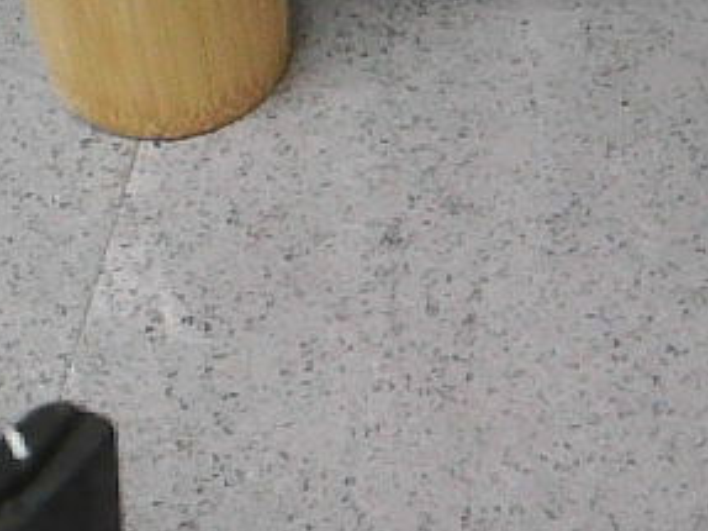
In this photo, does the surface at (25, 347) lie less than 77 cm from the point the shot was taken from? yes
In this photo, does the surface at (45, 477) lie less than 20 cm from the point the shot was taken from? yes
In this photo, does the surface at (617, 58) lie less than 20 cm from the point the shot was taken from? no
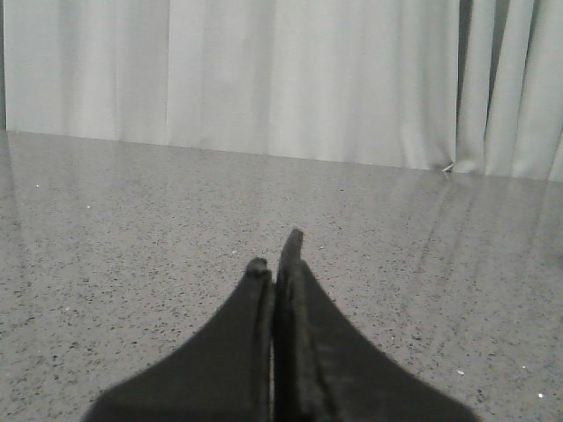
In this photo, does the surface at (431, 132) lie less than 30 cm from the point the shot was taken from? no
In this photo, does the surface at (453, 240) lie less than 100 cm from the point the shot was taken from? yes
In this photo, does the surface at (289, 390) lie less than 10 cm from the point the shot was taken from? yes
